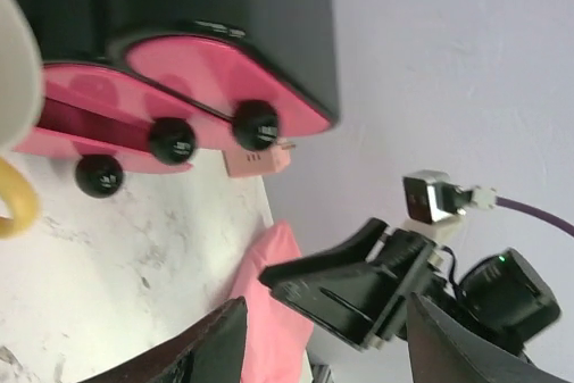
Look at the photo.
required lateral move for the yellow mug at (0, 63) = left
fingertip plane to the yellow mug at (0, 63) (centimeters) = 9.1
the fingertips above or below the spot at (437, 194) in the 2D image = below
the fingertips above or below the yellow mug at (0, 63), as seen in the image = below
